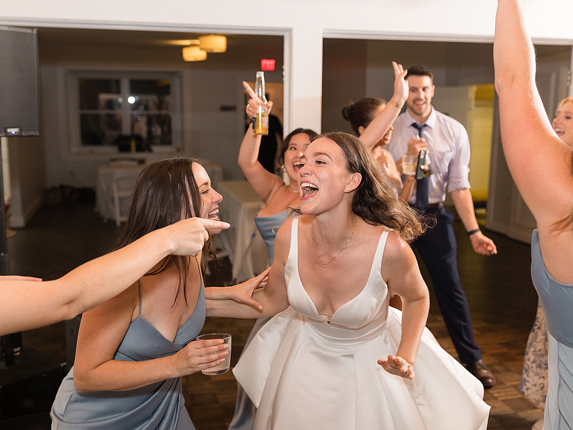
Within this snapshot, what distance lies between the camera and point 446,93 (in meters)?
7.65

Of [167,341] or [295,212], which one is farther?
[295,212]

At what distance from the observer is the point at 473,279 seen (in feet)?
16.9

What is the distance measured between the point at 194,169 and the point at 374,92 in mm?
6146

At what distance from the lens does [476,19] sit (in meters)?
3.29

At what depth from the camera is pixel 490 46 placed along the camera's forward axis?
24.3 feet

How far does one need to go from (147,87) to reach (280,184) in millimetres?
8814

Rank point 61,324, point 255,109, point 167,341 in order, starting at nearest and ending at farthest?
point 167,341 < point 255,109 < point 61,324

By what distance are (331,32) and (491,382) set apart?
2.21m

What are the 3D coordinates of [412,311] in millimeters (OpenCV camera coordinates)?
(438, 337, 1860)

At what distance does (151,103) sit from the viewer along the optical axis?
35.9ft

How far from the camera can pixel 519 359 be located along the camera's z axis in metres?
3.34

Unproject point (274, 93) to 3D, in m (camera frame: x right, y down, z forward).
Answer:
(-0.23, -2.37, 10.34)

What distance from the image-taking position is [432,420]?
184cm

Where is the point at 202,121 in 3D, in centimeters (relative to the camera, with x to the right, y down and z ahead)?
(-168, -188, 1067)

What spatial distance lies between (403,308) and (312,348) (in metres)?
0.35

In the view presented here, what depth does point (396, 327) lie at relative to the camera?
1990 millimetres

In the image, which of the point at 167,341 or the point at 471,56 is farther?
the point at 471,56

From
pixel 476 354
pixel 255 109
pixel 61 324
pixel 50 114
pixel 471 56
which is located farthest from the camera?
pixel 50 114

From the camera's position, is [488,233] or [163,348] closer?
[163,348]

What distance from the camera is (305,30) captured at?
10.3 feet

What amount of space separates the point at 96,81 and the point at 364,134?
9328mm

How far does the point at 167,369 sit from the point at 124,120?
407 inches
